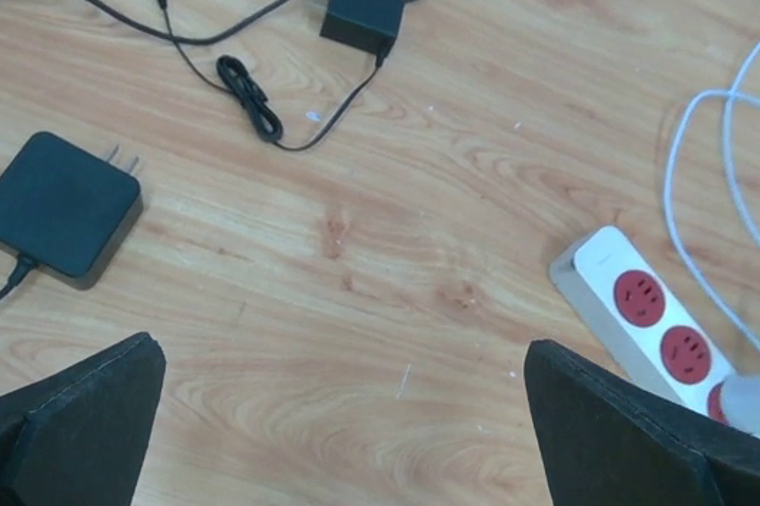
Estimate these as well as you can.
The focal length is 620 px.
Q1. Which side of the black adapter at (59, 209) is its far side from the gripper, right or left, as the camera sees it?
A1. Left.

Q2. If the white power strip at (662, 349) should be pushed away from the black adapter, do the fingers go on its right or left side in the camera image?
A2. Left.

Q3. Tearing strips off a print of this image starting at its bottom, which of the white power strip or the black adapter is torn away first?
A3. The white power strip.

Q4. Poking the white power strip so it moves toward the image's vertical centre line: left or right side?
A4. Right.

